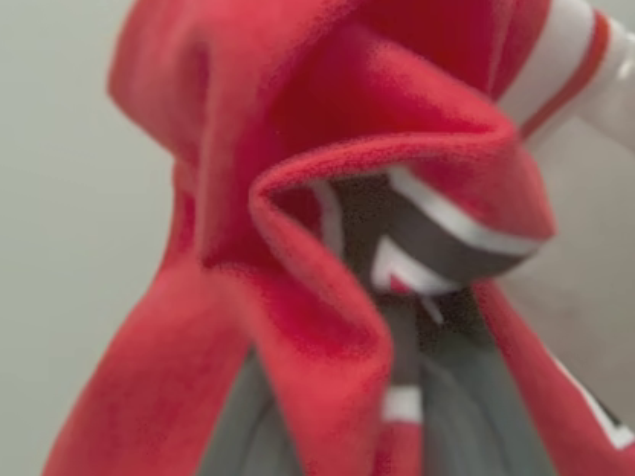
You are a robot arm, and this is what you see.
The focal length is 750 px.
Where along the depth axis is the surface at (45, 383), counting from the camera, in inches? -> Roughly 26.1 inches
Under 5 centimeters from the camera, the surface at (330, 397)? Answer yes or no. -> No
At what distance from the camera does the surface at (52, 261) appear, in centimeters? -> Roughly 64.0 centimeters
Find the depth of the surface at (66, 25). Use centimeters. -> Roughly 60.0 centimeters
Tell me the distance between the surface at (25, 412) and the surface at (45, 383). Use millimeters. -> Roughly 27 millimeters
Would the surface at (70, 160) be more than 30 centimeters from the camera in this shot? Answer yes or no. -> Yes
